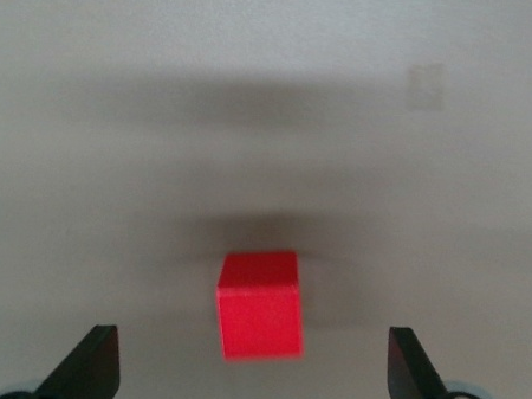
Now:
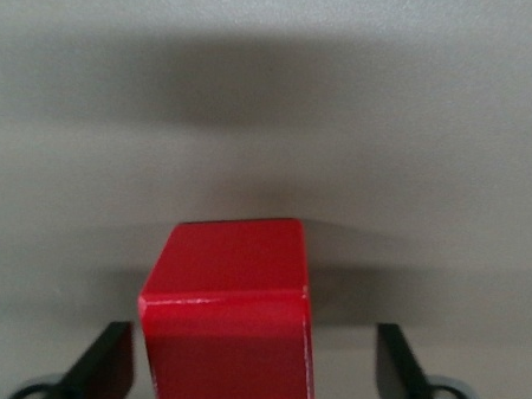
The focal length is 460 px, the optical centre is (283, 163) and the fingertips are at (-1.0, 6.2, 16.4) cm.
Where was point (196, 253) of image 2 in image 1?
[241, 267]
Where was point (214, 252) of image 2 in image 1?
[250, 265]
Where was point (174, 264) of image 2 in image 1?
[230, 273]
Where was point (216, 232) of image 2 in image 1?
[250, 255]
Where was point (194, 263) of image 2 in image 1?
[240, 272]
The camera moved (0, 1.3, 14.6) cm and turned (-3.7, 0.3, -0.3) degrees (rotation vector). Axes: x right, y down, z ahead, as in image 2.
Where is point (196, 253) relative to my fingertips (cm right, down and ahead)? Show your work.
Same point in image 1: (241, 267)
Lens distortion: small
Without the rotation = (241, 267) rotated by (3.7, -0.3, 0.3) degrees = (239, 236)
Parallax in x = 239 - 196 = 43 px
Pixels from centre = 239 - 283 = -44 px
Depth = (focal length × move right - pixels from centre × move ahead) / parallax = (460 × 0 - (-44) × 14.6) / 43 = (0 - (-642.4)) / 43 = 642.4 / 43 = 14.9 cm
Right of the camera = (x - centre x) × depth / focal length = (196 - 283) × 14.9 / 460 = -2.8 cm
Down from the camera = (y - centre y) × depth / focal length = (253 - 163) × 14.9 / 460 = 2.9 cm
From the fingertips = (right, down, depth) - fingertips = (-2.8, 2.9, 14.9) - (-1.0, 6.2, 16.4) = (-1.8, -3.3, -1.5) cm
Between the fingers? no
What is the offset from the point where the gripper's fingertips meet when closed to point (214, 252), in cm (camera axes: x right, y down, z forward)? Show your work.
Same point in image 1: (250, 265)
Lens distortion: small
Without the rotation = (250, 265) rotated by (3.7, -0.3, 0.3) degrees = (248, 234)
Parallax in x = 248 - 214 = 34 px
Pixels from centre = 248 - 283 = -35 px
Depth = (focal length × move right - pixels from centre × move ahead) / parallax = (460 × 0 - (-35) × 14.6) / 34 = (0 - (-511)) / 34 = 511 / 34 = 15.0 cm
Right of the camera = (x - centre x) × depth / focal length = (214 - 283) × 15.0 / 460 = -2.2 cm
Down from the camera = (y - centre y) × depth / focal length = (252 - 163) × 15.0 / 460 = 2.9 cm
From the fingertips = (right, down, depth) - fingertips = (-2.2, 2.9, 15.0) - (-1.0, 6.2, 16.4) = (-1.2, -3.3, -1.4) cm
Between the fingers? no
